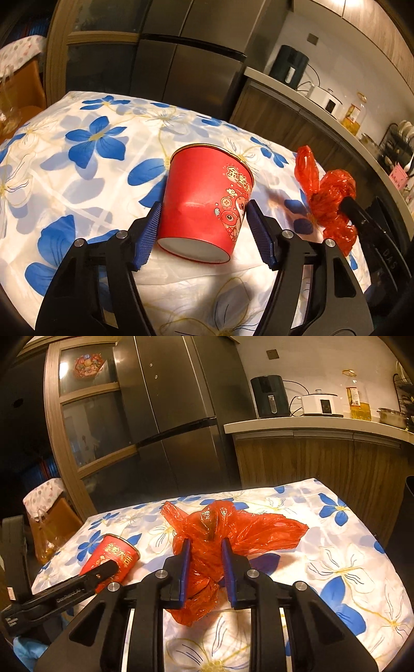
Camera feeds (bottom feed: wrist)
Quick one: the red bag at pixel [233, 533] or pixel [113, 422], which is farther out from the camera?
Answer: pixel [113, 422]
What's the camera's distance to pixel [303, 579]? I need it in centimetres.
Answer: 13.7 cm
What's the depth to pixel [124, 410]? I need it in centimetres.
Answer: 96.4 cm
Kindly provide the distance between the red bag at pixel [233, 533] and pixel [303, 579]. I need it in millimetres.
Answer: 102 mm
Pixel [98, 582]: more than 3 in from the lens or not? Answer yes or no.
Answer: yes
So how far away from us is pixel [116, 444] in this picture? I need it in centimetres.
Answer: 105.6 cm
